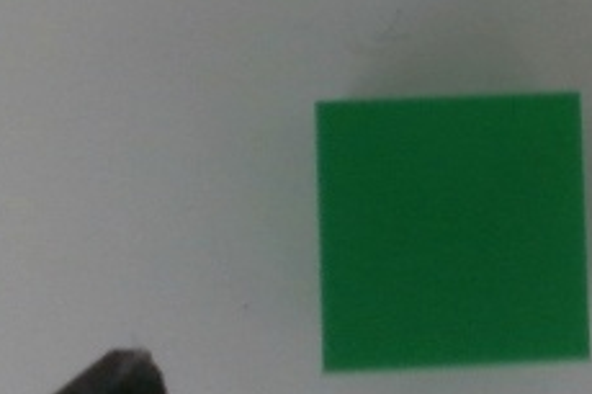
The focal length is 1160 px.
(1) For a 0.021 m opening, is the green cube narrow enough? True or false?
Solution: false
(2) What is the depth value of the green cube? A rough figure will do. Reply in plain English.
Solution: Relative to the camera, the green cube sits at a depth of 0.22 m.
